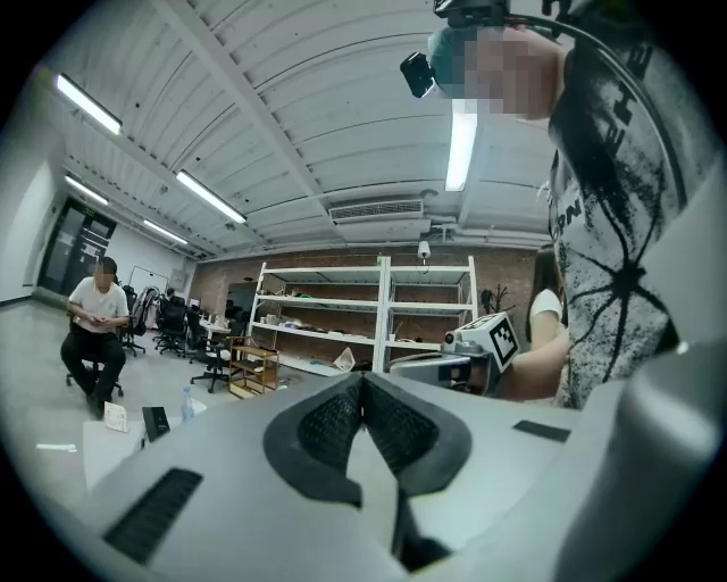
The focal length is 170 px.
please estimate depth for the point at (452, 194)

Around 1.96m

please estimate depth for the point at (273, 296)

Around 2.36m

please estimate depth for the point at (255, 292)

Around 2.75m

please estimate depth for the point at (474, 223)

Around 2.40m

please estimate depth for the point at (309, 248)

Around 3.15m

